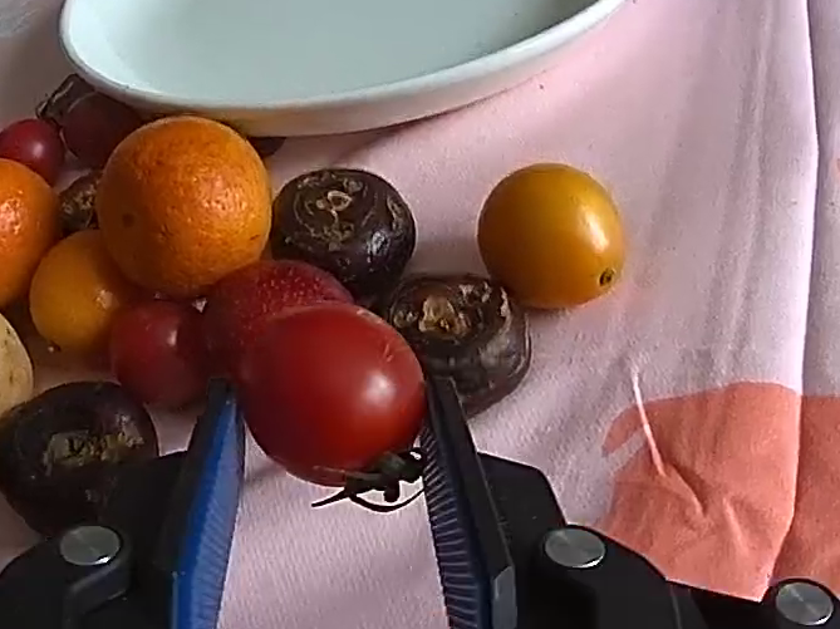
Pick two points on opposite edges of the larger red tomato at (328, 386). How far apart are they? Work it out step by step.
Actual size ≈ 2.9 cm
Edges: (286, 309), (373, 467)
Size in the image = √((373 − 286)² + (467 − 309)²) = 180 px
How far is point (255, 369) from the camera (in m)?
0.119
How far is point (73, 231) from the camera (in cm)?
22.7
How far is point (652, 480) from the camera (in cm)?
15.4
